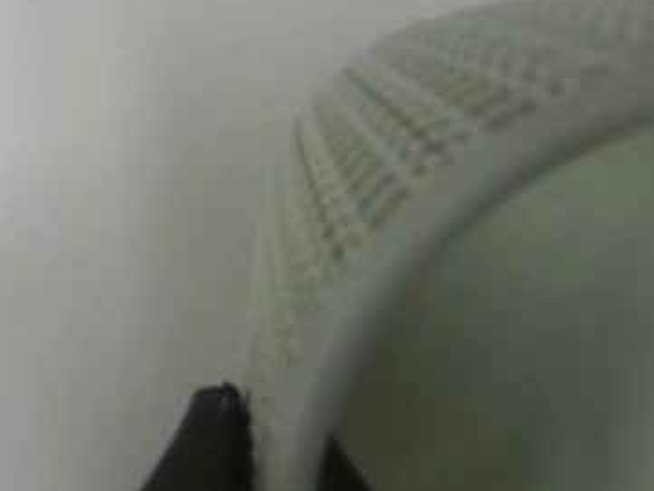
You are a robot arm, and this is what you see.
What is the depth value of the spot at pixel column 448, row 294 (metres)?
Around 0.166 meters.
What's the range from the camera to the spot at pixel column 200, row 279 (metres)?
Estimated at 0.210 meters.
For this image, determine the depth of the spot at pixel column 113, row 78. Measure in metres.
Estimated at 0.192 meters.
Camera distance of the spot at pixel column 31, row 35 (metres)?
That's 0.184 meters.
I want to know how far the spot at pixel column 31, row 35 is from the spot at pixel column 200, row 279. Measure in metres.
0.067 meters
Report the depth value at the spot at pixel column 334, row 46. Measure in metres.
The depth is 0.203 meters.
